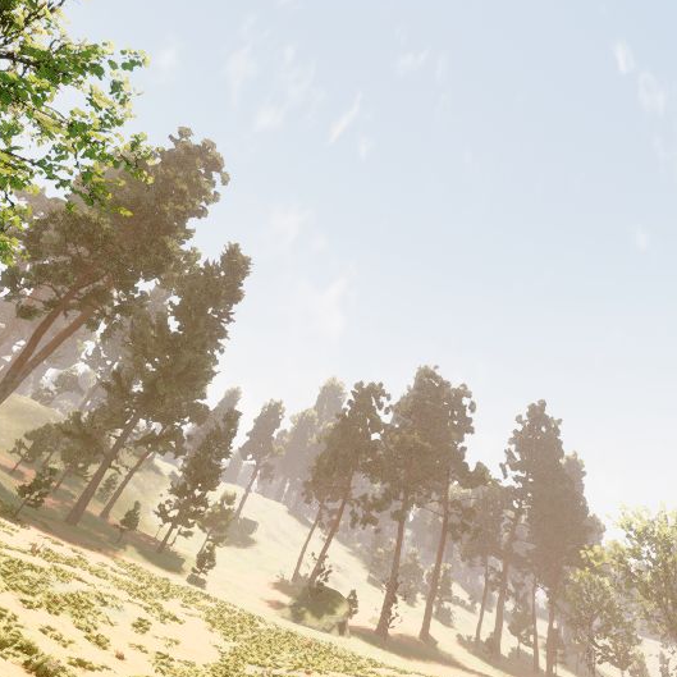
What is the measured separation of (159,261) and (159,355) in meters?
13.6

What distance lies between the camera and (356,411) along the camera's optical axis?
59.0 m

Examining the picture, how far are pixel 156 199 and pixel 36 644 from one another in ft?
122

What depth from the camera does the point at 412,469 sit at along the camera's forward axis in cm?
6113

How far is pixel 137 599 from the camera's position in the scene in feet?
68.9

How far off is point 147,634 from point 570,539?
6927 cm

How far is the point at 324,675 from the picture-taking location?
16.6 m

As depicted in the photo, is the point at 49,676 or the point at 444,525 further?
the point at 444,525

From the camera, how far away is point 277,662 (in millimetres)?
19454

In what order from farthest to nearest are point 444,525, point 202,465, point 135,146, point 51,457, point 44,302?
point 51,457 → point 444,525 → point 202,465 → point 44,302 → point 135,146

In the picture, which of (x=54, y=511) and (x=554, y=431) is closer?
(x=54, y=511)

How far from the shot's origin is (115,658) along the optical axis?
1342 centimetres

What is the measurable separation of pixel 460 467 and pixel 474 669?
76.8 ft

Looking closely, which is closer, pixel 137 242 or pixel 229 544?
pixel 137 242

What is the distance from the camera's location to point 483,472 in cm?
5818

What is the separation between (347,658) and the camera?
26214 millimetres

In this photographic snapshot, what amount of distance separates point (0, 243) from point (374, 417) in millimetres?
50065

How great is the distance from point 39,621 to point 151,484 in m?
66.9

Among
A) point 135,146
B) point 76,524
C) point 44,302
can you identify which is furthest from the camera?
point 76,524

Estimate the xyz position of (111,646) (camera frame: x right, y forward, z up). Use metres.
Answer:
(-7.58, 14.33, -10.43)

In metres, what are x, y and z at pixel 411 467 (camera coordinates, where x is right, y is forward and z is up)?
(10.65, 57.98, -18.46)

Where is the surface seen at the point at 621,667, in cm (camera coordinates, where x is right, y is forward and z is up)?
(3995, 5561, -4626)

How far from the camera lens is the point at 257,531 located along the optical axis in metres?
80.6
